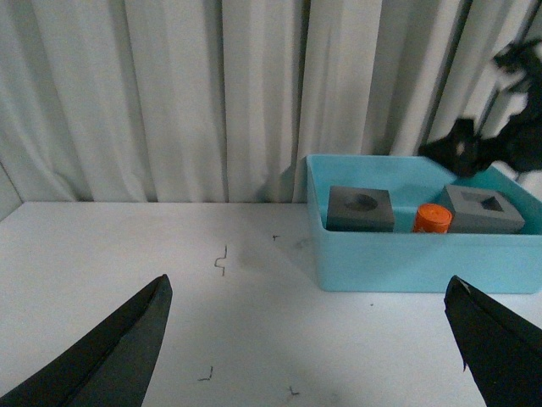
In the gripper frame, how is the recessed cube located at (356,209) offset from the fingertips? right: 4.4 inches / down: 6.7 inches / forward: 13.1 inches
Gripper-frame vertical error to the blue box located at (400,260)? down: 7.6 inches
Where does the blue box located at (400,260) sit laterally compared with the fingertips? right: 5.9 inches
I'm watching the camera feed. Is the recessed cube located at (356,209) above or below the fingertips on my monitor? above
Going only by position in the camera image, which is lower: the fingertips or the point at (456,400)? the point at (456,400)
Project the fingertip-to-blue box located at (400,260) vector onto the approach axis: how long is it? approx. 9.8 inches
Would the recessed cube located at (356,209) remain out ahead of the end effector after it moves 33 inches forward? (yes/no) no
